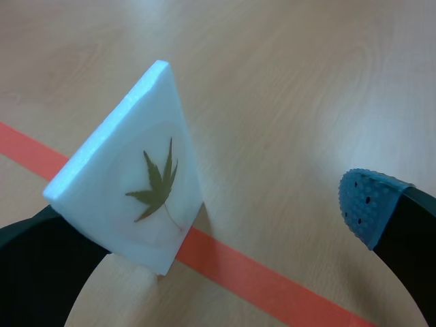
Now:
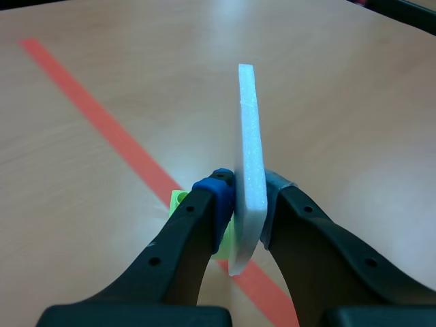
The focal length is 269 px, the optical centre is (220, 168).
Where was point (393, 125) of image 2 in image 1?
[312, 30]
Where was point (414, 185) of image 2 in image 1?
[347, 85]
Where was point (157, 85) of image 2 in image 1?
[31, 63]
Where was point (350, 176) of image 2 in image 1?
[276, 95]
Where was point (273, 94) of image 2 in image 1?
[173, 35]
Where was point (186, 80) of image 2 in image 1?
[67, 47]
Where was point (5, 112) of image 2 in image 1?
out of view
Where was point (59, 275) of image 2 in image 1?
out of view
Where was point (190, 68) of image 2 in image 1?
[70, 34]
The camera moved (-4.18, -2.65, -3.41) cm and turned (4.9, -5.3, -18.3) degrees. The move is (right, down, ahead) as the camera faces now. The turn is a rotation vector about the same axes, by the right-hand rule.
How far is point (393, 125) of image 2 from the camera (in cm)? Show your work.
In image 1: (312, 30)
Lens distortion: small
Corrected for the turn = (312, 30) rotated by (-4.9, 5.3, 18.3) degrees = (373, 92)
Disparity in y = 92 - 125 = -33 px
Pixels from centre = 92 - 168 = -76 px
Depth = (focal length × move down - pixels from centre × move ahead) / disparity = (269 × (-2.65) - (-76) × (-3.41)) / (-33) = (-712.85 - 259.16) / (-33) = -972.01 / (-33) = 29.5 cm
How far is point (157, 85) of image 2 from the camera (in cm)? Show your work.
In image 1: (31, 63)
Lens distortion: small
Corrected for the turn = (31, 63) rotated by (-4.9, 5.3, 18.3) degrees = (106, 48)
Disparity in x = 106 - 157 = -51 px
Pixels from centre = 106 - 220 = -114 px
Depth = (focal length × move right - pixels from centre × move ahead) / disparity = (269 × (-4.18) - (-114) × (-3.41)) / (-51) = (-1124.42 - 388.74) / (-51) = -1513.16 / (-51) = 29.7 cm
